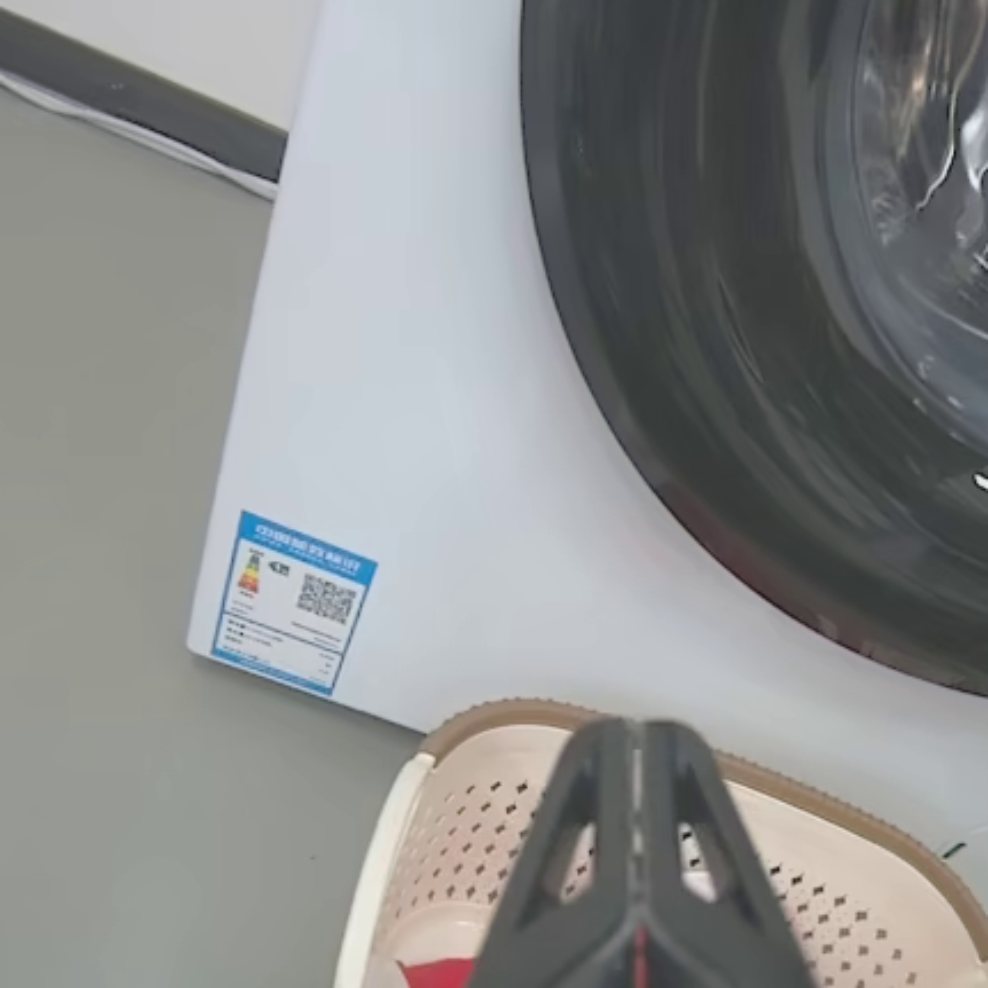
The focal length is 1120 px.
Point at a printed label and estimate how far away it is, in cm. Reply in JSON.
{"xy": [294, 578], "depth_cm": 54.3}
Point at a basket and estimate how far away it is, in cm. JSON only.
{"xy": [885, 915], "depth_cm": 55.2}
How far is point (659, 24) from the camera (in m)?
0.348
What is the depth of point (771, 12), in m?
0.360
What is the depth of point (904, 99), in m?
0.406
